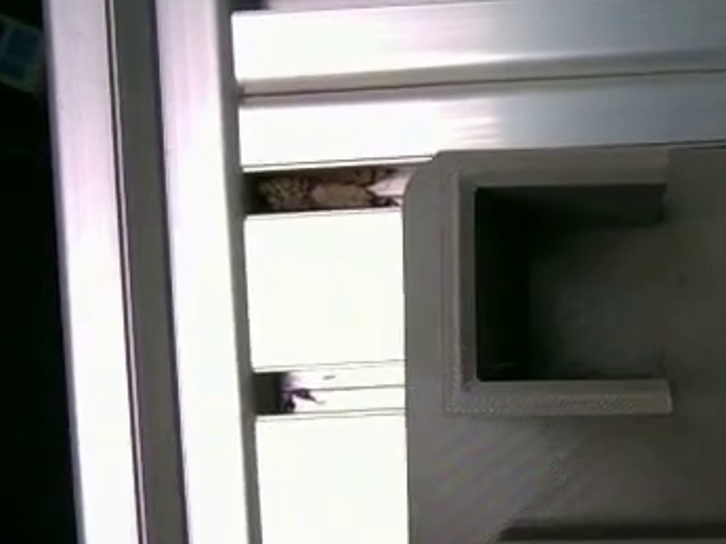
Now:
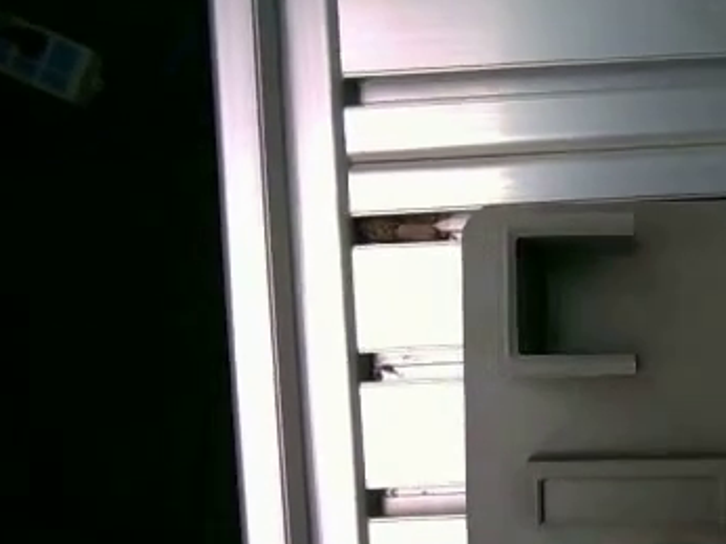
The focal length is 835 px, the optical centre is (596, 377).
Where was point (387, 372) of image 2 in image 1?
[301, 399]
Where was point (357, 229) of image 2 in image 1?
[253, 192]
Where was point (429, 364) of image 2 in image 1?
[365, 387]
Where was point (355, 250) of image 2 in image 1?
[249, 222]
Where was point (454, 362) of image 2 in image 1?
[396, 385]
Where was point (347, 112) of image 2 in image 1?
[236, 20]
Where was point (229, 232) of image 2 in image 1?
[65, 193]
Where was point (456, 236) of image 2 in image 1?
[398, 201]
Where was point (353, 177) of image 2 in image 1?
[246, 115]
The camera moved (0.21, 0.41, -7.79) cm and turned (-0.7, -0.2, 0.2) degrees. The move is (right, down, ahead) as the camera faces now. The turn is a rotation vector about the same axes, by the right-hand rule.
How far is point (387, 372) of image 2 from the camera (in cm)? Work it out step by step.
Match in image 1: (301, 399)
Lens distortion: small
With the camera's turn undone = (301, 399) rotated by (0.7, 0.2, -0.2) degrees = (304, 390)
Parallax in x = 304 − 387 = -83 px
Pixels from centre = 304 − 596 = -292 px
Depth = (focal length × move right − pixels from centre × move ahead) / parallax = (835 × 0.21 − (-292) × (-7.79)) / (-83) = (175.35 − 2274.68) / (-83) = -2099.33 / (-83) = 25.3 cm
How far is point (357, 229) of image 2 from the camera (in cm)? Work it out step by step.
Match in image 1: (253, 192)
Lens distortion: small
With the camera's turn undone = (253, 192) rotated by (0.7, 0.2, -0.2) degrees = (255, 183)
Parallax in x = 255 − 357 = -102 px
Pixels from centre = 255 − 596 = -341 px
Depth = (focal length × move right − pixels from centre × move ahead) / parallax = (835 × 0.21 − (-341) × (-7.79)) / (-102) = (175.35 − 2656.39) / (-102) = -2481.04 / (-102) = 24.3 cm
